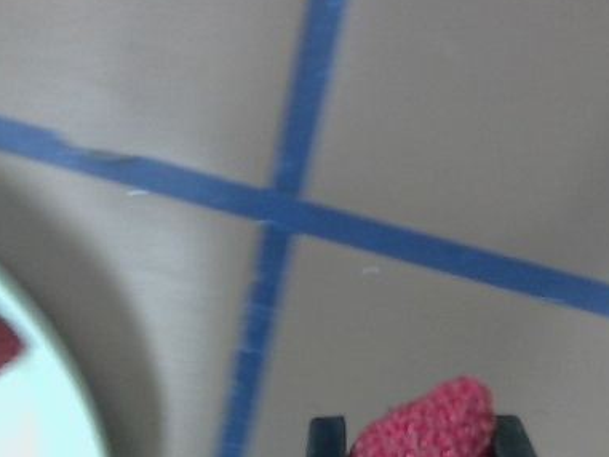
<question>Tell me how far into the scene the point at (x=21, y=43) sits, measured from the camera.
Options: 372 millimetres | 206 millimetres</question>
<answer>206 millimetres</answer>
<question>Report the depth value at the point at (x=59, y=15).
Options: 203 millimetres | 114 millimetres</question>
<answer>203 millimetres</answer>
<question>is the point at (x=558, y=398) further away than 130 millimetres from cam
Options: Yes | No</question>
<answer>Yes</answer>
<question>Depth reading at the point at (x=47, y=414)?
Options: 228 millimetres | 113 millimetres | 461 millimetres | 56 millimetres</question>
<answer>228 millimetres</answer>
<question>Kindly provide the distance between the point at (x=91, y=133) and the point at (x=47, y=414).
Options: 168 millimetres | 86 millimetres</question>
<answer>86 millimetres</answer>
